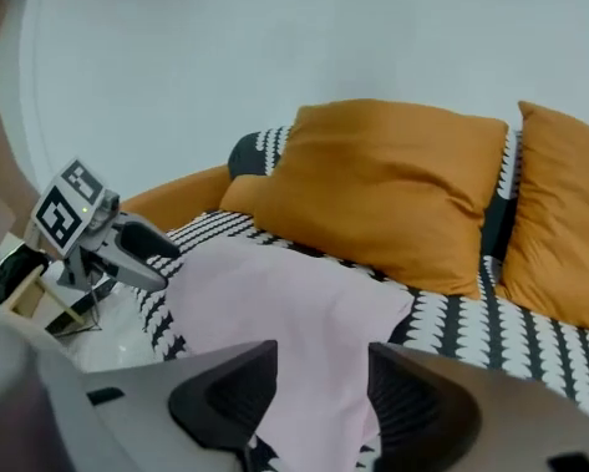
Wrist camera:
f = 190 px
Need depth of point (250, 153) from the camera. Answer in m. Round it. 0.76
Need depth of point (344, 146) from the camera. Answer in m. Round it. 0.35
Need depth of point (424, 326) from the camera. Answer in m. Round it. 0.20
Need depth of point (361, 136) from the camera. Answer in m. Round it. 0.32
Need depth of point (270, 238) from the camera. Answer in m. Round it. 0.48
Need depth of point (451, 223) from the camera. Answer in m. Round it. 0.23
